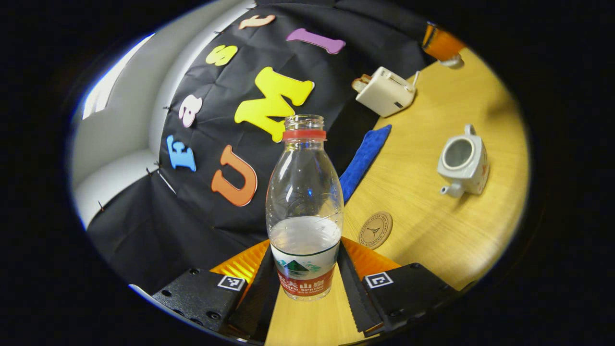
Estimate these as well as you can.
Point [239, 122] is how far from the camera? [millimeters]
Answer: 595
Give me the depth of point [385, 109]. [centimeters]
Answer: 49
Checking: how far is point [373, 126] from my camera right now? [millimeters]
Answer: 598
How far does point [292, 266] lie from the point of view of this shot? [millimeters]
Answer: 97
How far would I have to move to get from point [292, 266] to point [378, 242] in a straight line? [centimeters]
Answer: 20
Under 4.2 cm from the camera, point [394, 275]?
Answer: nope
